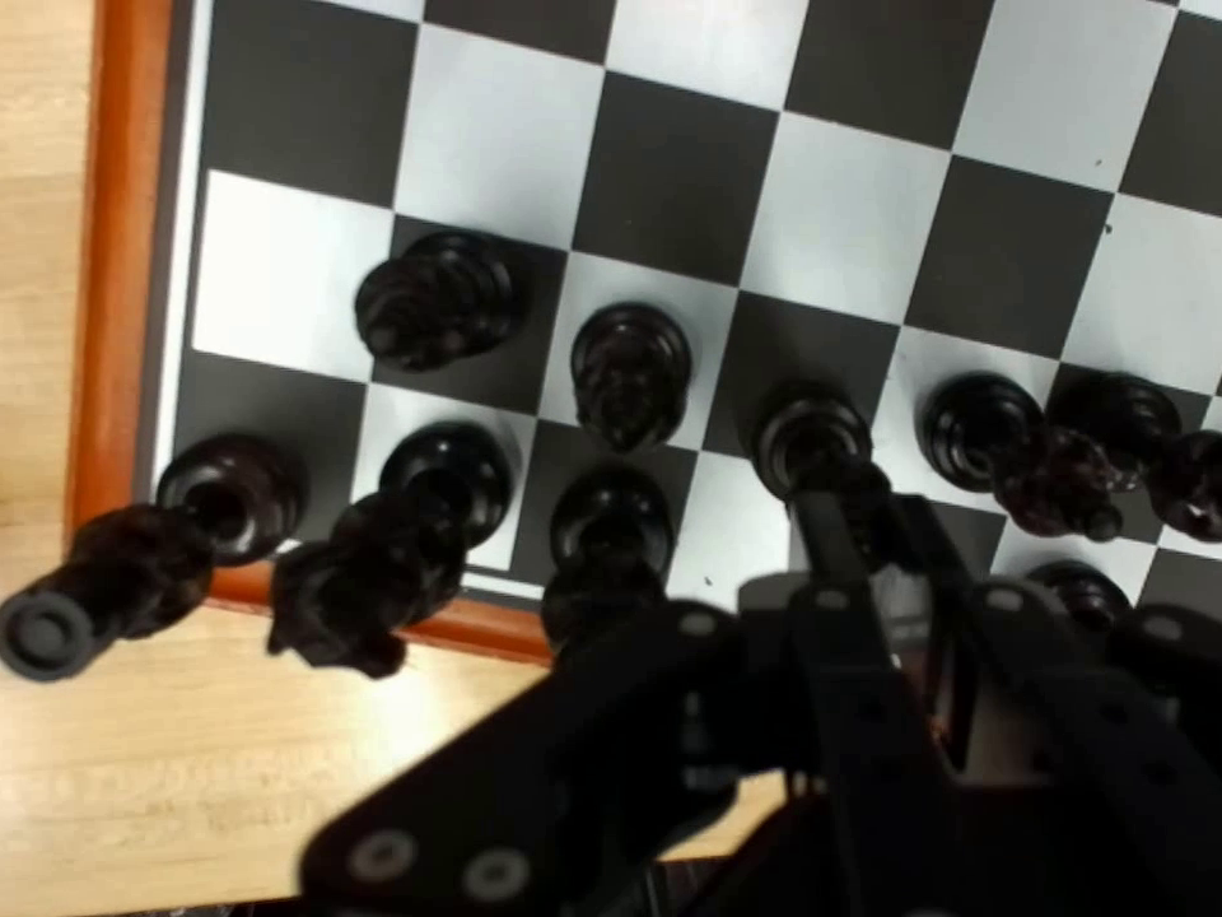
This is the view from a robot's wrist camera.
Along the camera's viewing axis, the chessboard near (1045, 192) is 8.2 inches out.
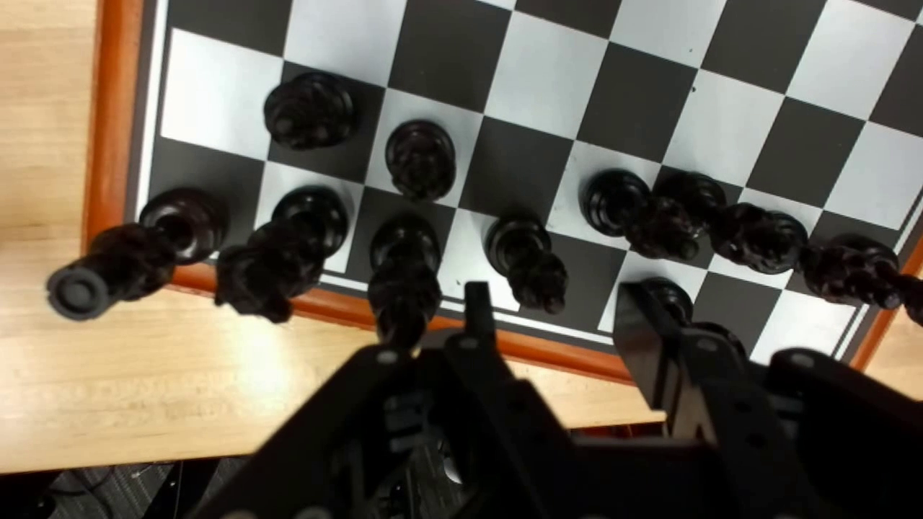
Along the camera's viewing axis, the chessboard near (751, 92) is 8.4 inches out.
